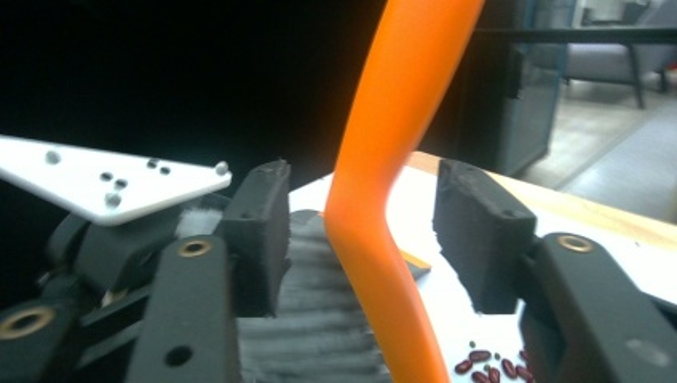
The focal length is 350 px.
What is the Euclidean distance between the surface at (x=98, y=256) and the surface at (x=636, y=120)?
=> Around 132.0 in, point to point.
distance from camera to the surface at (x=500, y=130)?
=> Somewhere near 57.4 in.
Work out whether the surface at (x=262, y=300) or the surface at (x=98, y=256) is the more distant one.
=> That's the surface at (x=98, y=256).
Please compare the surface at (x=431, y=88) and the surface at (x=492, y=163) and say which is nearer to the camera.
=> The surface at (x=431, y=88) is closest.
Please determine how far apart the surface at (x=500, y=130) and the surface at (x=431, y=88) are.
=> That's roughly 61.0 in.
